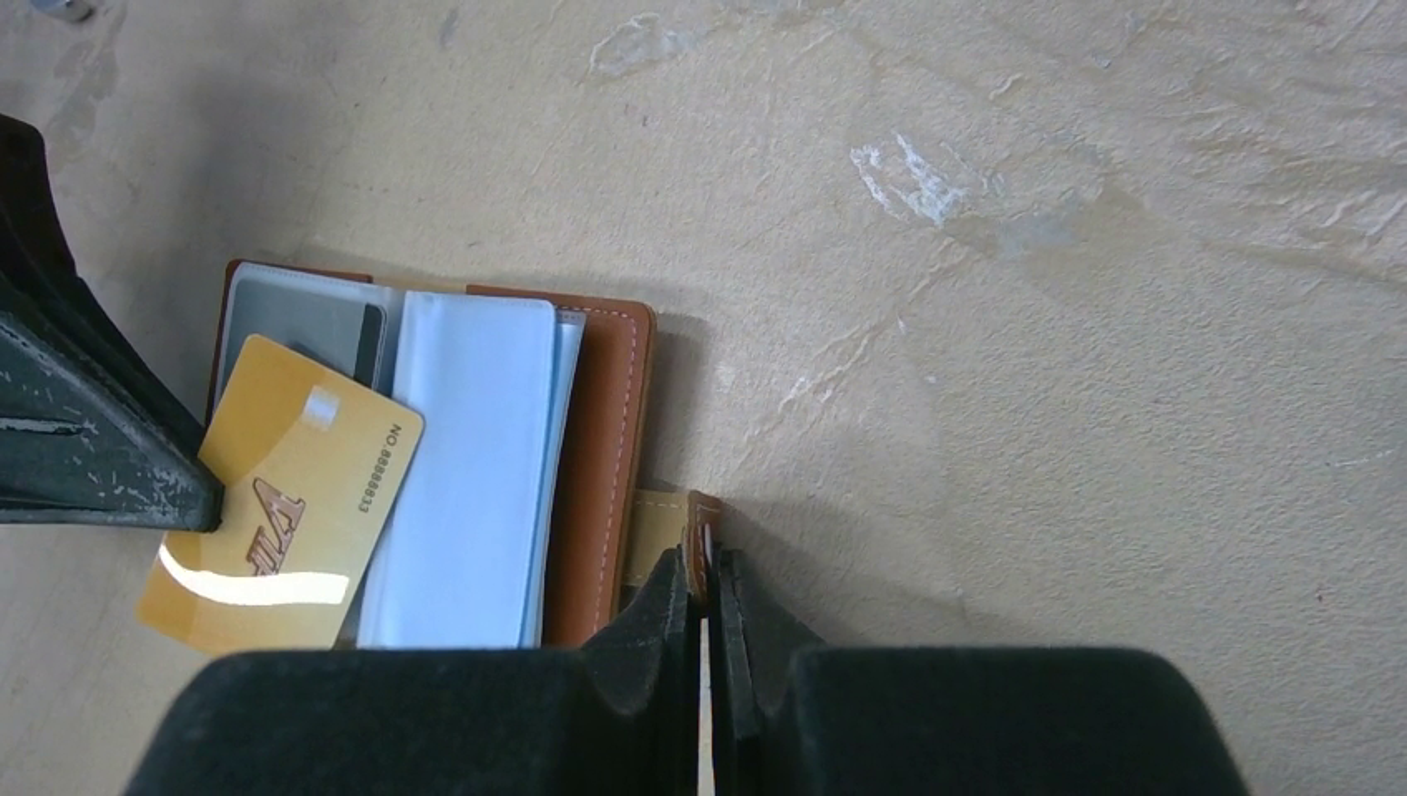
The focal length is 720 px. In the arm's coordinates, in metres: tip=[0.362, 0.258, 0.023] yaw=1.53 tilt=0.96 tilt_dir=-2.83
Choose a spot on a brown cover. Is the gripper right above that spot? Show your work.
Brown cover: at (598, 465)
Where the gripper would land: (725, 531)
Error right in the picture: about -0.026 m
Error up in the picture: about 0.014 m
Picture right, in the arm's axes = (cos(yaw), sin(yaw)) = (cos(1.53), sin(1.53)) = (0.041, 0.999)
Picture up, in the arm's axes = (-sin(yaw), cos(yaw)) = (-0.999, 0.041)
Move = error right * picture right + error up * picture up = -0.026 * (0.041, 0.999) + 0.014 * (-0.999, 0.041) = (-0.015, -0.025) m
Goal = tip + move = (0.362, 0.258) + (-0.015, -0.025) = (0.347, 0.233) m
Length of the move = sqrt((-0.015)^2 + (-0.025)^2) = 0.029 m
Lined up (within 0.02 m)? 0.029 >= 0.02, so no
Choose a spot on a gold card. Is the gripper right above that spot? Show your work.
Gold card: at (309, 440)
Where the gripper would land: (725, 531)
Error right in the picture: about -0.106 m
Error up in the picture: about 0.020 m
Picture right, in the arm's axes = (cos(yaw), sin(yaw)) = (cos(1.53), sin(1.53)) = (0.041, 0.999)
Picture up, in the arm's axes = (-sin(yaw), cos(yaw)) = (-0.999, 0.041)
Move = error right * picture right + error up * picture up = -0.106 * (0.041, 0.999) + 0.020 * (-0.999, 0.041) = (-0.024, -0.105) m
Goal = tip + move = (0.362, 0.258) + (-0.024, -0.105) = (0.338, 0.153) m
Length of the move = sqrt((-0.024)^2 + (-0.105)^2) = 0.108 m
Lined up (within 0.02 m)? 0.108 >= 0.02, so no
